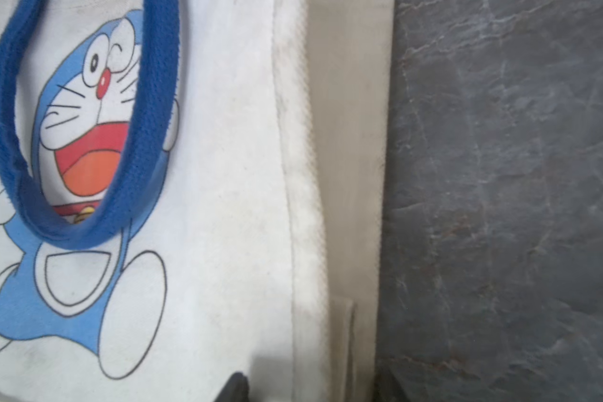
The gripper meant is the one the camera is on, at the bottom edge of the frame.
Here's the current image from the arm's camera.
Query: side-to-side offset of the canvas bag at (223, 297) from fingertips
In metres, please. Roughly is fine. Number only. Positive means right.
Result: -0.03
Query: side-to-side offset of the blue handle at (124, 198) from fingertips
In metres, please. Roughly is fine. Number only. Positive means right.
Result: -0.07
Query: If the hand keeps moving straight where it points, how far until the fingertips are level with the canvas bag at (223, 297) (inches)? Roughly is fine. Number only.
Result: 1
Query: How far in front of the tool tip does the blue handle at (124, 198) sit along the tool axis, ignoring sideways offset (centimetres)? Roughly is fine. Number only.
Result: 5
